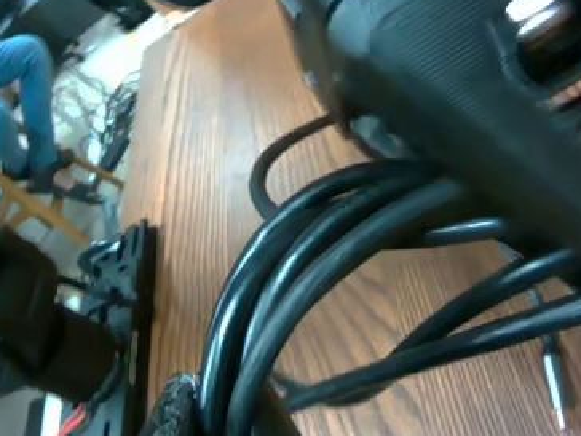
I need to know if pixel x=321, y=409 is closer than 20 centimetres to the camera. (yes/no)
no

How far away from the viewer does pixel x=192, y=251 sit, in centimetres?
45.3 centimetres

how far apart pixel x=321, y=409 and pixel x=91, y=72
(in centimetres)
315.8 centimetres

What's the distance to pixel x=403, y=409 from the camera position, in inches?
11.5 inches

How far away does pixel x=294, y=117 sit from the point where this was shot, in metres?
0.484 metres

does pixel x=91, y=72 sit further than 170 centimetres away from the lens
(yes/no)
yes

